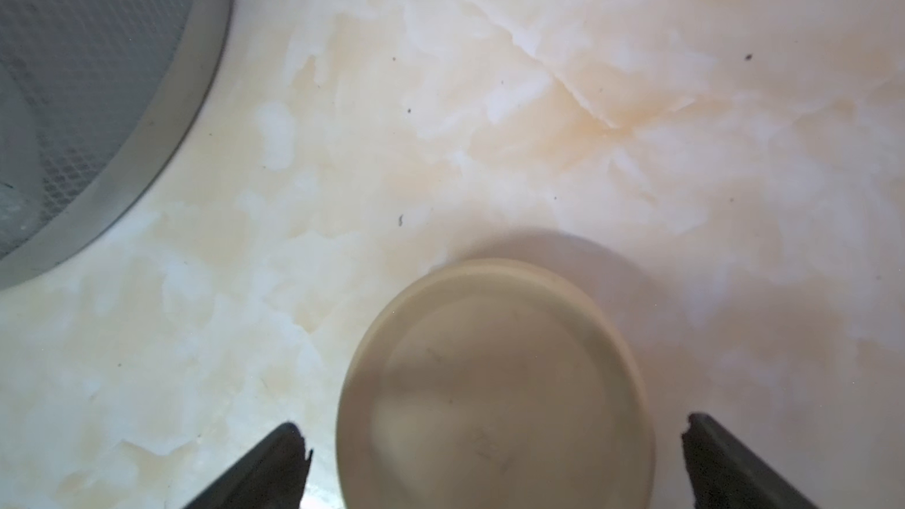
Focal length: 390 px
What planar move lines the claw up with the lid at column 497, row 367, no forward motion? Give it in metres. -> left by 0.000 meters and up by 0.008 meters
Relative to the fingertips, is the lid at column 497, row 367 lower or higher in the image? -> higher
